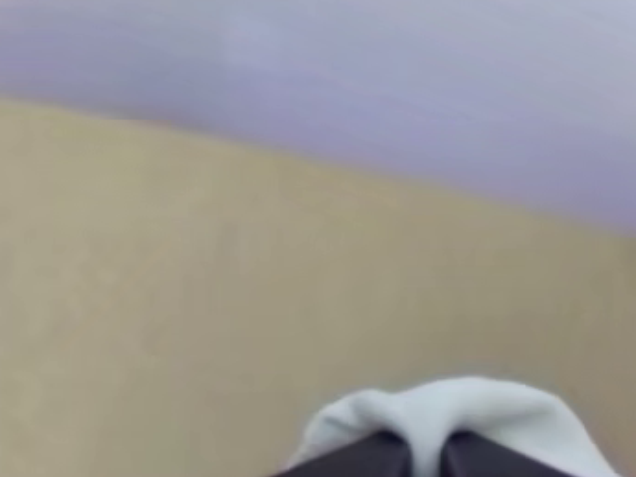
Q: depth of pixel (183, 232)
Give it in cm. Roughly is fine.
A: 37 centimetres
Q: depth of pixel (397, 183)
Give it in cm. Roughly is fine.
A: 41 centimetres
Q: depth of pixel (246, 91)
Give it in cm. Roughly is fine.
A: 53 centimetres
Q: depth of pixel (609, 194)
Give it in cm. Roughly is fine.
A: 57 centimetres
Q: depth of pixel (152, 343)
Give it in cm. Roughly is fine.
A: 34 centimetres
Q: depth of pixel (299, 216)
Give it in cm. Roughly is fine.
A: 39 centimetres
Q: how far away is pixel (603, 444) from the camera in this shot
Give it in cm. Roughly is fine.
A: 35 centimetres
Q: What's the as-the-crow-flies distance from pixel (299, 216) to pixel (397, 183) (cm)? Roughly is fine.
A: 7 centimetres
